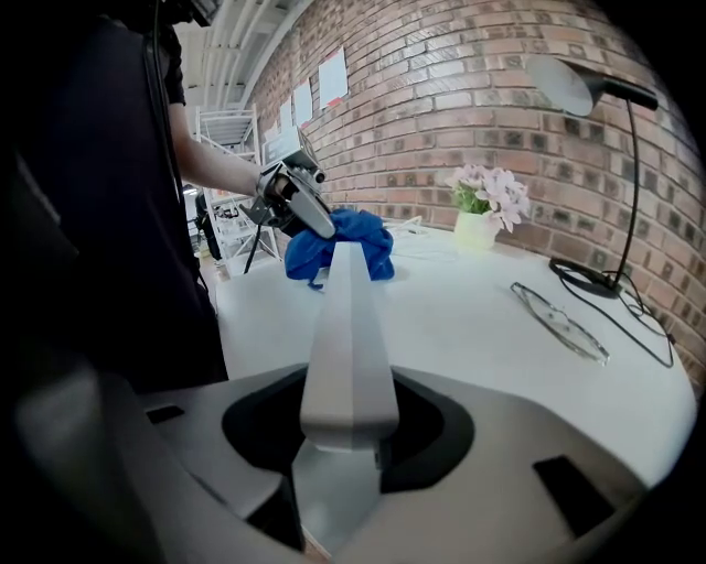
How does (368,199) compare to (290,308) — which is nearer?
(290,308)

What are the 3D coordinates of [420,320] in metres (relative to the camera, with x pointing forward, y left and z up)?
(0.155, -0.069, -0.040)

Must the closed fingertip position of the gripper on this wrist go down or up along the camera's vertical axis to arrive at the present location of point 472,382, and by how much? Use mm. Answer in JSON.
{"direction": "down", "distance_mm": 21}

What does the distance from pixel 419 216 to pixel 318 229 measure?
0.453m

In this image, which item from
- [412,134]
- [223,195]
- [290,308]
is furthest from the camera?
[223,195]

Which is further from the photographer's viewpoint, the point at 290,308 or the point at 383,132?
the point at 383,132

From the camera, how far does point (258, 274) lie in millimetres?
268

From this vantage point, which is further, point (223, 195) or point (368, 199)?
point (223, 195)

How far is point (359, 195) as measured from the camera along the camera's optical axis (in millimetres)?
705

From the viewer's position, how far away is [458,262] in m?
0.268

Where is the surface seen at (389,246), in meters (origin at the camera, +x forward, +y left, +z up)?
(0.211, -0.050, 0.043)

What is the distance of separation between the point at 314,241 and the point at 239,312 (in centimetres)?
12.9

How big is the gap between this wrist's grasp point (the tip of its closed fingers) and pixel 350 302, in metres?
0.038

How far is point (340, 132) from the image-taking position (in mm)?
625

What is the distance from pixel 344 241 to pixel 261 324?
0.449 ft

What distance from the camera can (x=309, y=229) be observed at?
213 millimetres

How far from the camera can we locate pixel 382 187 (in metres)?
0.602

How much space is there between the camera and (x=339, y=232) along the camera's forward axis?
0.669ft

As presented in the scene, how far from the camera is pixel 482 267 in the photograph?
0.247 metres

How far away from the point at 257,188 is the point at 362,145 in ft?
1.952

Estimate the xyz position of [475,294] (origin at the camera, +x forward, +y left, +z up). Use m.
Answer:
(0.182, -0.158, -0.019)

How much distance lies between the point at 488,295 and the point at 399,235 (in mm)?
302

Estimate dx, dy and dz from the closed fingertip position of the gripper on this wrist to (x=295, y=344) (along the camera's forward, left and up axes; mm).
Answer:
(30, 43, -4)

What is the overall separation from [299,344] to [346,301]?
0.214ft

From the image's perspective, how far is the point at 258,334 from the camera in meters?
0.146

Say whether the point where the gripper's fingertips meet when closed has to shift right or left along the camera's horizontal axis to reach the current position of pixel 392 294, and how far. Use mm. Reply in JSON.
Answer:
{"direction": "right", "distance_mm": 56}

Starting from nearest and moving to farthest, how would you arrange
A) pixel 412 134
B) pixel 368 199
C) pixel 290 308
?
pixel 290 308 → pixel 412 134 → pixel 368 199
